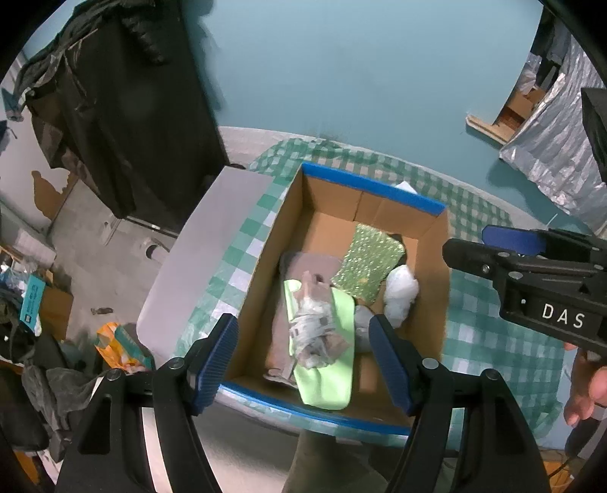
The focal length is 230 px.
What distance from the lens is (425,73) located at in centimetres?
47.6

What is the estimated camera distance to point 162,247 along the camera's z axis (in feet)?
3.745

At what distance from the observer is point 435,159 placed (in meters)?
0.773

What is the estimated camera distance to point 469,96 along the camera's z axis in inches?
18.39

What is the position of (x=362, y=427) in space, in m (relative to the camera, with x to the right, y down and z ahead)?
(0.062, 0.176, 0.183)

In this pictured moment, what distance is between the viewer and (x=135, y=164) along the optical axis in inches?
22.51

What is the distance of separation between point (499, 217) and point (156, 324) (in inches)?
50.44

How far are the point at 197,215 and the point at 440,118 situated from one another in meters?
0.815

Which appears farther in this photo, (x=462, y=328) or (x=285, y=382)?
(x=462, y=328)

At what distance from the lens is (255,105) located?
31.54 inches

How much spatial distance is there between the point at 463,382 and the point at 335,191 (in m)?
0.321

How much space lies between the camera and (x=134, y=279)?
1092 millimetres

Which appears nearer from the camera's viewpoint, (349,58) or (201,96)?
(349,58)

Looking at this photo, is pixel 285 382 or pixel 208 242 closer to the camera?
pixel 285 382

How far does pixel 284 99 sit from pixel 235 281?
74.9 cm

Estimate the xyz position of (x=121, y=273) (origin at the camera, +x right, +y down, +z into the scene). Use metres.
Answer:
(-1.108, 0.112, 1.106)

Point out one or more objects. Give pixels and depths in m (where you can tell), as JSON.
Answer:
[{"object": "green checked tablecloth", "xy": [489, 341], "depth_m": 0.309}, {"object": "white fluffy wad", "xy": [400, 292], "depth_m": 0.311}, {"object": "open cardboard box", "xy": [334, 189], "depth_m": 0.345}, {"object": "dark hanging garment", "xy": [114, 94]}, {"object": "grey-brown cloth", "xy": [315, 261], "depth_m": 0.349}, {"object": "silver foil cover", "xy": [562, 144]}]

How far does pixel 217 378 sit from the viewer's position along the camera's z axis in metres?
0.083
